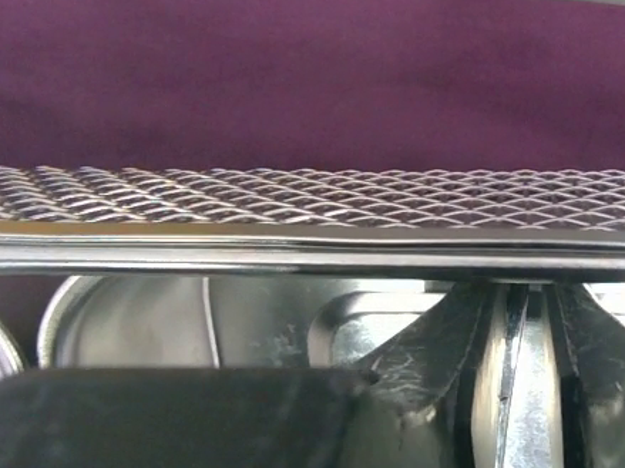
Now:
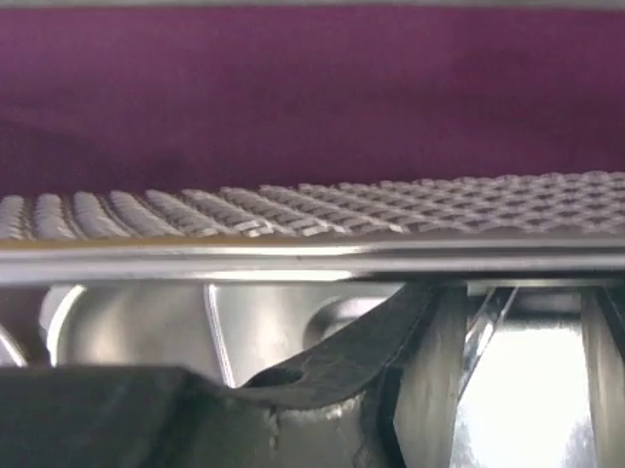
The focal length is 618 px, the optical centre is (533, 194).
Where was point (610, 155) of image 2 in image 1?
[623, 153]
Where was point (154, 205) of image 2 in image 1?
[148, 186]
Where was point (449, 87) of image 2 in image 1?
[462, 74]
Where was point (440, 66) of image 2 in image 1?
[455, 51]
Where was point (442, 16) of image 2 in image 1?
[460, 0]
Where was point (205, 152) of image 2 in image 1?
[187, 128]
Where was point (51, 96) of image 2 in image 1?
[4, 54]
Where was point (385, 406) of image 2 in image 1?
on the gripper
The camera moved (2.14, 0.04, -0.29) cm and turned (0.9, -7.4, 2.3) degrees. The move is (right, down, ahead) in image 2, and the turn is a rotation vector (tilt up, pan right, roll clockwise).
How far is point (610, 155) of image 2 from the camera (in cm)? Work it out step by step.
Same point in image 1: (623, 153)
Lens distortion: small
Without the rotation = (623, 153) rotated by (-0.9, 7.4, -2.3) degrees = (705, 156)
Parallax in x = 705 - 610 = 95 px
Pixels from centre = 705 - 533 = 172 px
Depth = (focal length * move right - pixels from centre * move ahead) / parallax = (618 * 2.14 - 172 * (-0.29)) / 95 = (1322.52 - (-49.88)) / 95 = 1372.4 / 95 = 14.4 cm
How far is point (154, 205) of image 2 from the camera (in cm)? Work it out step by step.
Same point in image 1: (148, 186)
Lens distortion: small
Without the rotation = (148, 186) rotated by (-0.9, 7.4, -2.3) degrees = (251, 209)
Parallax in x = 251 - 154 = 97 px
Pixels from centre = 251 - 533 = -282 px
Depth = (focal length * move right - pixels from centre * move ahead) / parallax = (618 * 2.14 - (-282) * (-0.29)) / 97 = (1322.52 - 81.78) / 97 = 1240.74 / 97 = 12.8 cm
